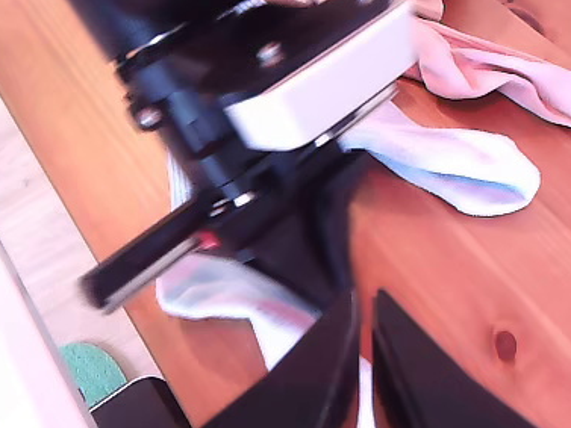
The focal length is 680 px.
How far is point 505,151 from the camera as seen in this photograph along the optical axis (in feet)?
1.212

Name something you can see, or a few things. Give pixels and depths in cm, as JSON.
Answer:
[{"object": "blue sock", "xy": [456, 167], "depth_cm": 37.4}, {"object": "pink sock", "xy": [526, 82], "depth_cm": 39.6}]

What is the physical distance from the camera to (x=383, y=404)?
0.109m

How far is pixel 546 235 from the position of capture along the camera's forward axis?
1.237ft

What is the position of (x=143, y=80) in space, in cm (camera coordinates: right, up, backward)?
(-5.2, 4.9, -25.4)

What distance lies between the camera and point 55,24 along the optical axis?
1.685 ft

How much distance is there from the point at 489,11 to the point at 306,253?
265 mm

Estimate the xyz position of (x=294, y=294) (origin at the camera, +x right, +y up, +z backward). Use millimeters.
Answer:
(4, -36, -314)

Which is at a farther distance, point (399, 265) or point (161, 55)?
point (399, 265)

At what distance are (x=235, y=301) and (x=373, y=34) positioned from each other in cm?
19.5

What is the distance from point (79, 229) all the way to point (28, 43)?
0.552 feet

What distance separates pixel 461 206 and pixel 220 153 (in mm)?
178

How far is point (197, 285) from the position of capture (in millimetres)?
375

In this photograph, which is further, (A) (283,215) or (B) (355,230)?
(B) (355,230)

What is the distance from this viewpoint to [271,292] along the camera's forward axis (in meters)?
0.365

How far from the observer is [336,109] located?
0.701 feet

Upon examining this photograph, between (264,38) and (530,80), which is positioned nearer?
(264,38)

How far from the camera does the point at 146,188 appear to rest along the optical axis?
432 mm
